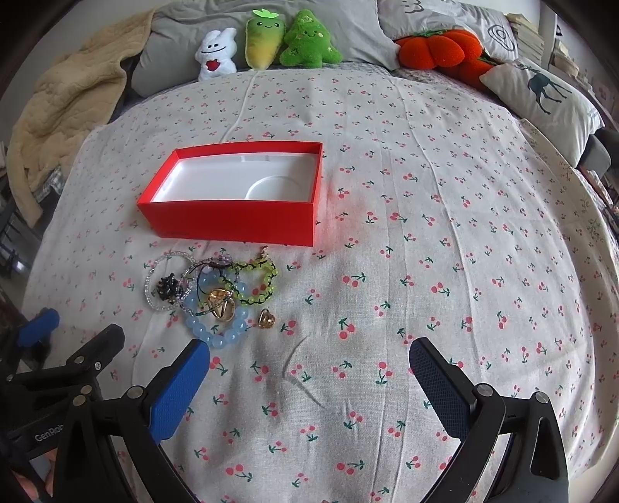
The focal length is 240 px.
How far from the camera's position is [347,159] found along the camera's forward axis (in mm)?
273

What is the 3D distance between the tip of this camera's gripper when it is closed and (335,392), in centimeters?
5.3

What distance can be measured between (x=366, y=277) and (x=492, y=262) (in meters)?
0.147

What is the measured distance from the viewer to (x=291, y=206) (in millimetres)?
176

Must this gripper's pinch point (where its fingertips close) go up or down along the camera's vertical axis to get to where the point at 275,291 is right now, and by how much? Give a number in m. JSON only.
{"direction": "up", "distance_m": 0.021}

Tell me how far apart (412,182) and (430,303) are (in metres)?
0.155

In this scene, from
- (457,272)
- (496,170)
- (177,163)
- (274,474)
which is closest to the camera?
(274,474)

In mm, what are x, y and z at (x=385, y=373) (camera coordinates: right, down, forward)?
(54, 72, 155)

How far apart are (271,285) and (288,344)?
0.173 ft

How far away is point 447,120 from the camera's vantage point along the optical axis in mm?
323

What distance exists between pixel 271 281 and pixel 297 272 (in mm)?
24

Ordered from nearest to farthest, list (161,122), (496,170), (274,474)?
(274,474), (496,170), (161,122)

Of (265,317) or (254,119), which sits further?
(254,119)

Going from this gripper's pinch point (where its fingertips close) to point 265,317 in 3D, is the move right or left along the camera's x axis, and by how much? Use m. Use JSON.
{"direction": "left", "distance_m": 0.038}

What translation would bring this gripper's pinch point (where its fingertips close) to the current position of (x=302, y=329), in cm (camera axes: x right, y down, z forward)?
(-0.8, 0.8, 5.1)

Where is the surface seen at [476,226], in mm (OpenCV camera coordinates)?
(191, -53, 222)

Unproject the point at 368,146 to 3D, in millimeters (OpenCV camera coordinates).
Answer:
(78, -169, 280)

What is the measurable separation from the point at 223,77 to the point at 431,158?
1.556 feet

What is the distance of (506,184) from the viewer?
25.5 cm

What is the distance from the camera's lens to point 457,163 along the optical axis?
280 mm

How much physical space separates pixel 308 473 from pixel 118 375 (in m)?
0.185

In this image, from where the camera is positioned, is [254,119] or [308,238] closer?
[308,238]

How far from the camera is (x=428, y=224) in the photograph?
8.77 inches

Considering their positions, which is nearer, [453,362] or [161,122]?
[453,362]

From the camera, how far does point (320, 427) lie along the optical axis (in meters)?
0.138

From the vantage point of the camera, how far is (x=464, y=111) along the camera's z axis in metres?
0.319

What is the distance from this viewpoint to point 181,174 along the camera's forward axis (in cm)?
22.8
